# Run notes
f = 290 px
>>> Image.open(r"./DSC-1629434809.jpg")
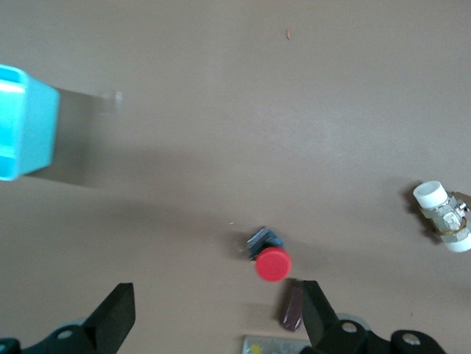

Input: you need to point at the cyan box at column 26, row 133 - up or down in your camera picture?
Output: up
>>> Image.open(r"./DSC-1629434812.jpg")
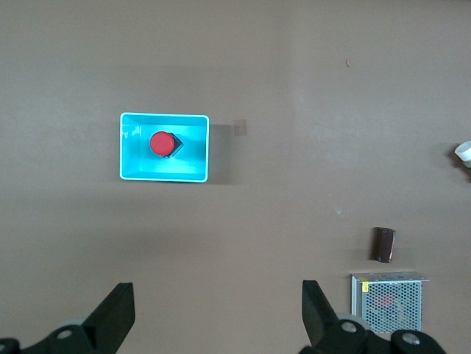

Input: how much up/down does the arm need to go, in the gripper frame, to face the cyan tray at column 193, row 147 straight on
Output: up 8.9 cm
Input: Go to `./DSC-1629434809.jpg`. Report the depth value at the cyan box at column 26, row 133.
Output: 28.2 cm
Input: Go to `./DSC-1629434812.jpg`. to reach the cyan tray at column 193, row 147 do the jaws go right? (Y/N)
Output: N
